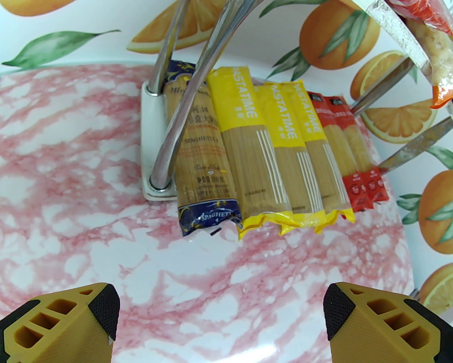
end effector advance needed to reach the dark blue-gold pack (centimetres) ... 18.2
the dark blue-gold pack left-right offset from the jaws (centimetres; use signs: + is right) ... -0.5
